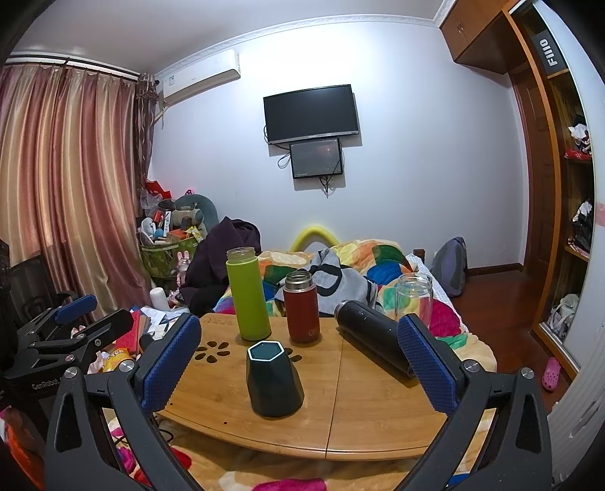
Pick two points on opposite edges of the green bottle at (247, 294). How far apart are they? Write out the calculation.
Actual size ≈ 6.0 cm
Opposite edges: (232, 297), (263, 291)
Size in the image = √((263 − 232)² + (297 − 291)²) = 32 px
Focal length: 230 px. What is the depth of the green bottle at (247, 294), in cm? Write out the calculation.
Distance = focal length × actual size ÷ size in the image = 230 × 6.0 ÷ 32 = 43.1 cm
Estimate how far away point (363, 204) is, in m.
1.810
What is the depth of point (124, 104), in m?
1.496
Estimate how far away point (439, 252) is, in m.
1.661
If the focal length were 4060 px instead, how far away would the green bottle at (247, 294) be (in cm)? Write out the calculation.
Distance = focal length × actual size ÷ size in the image = 4060 × 6.0 ÷ 32 = 761.2 cm
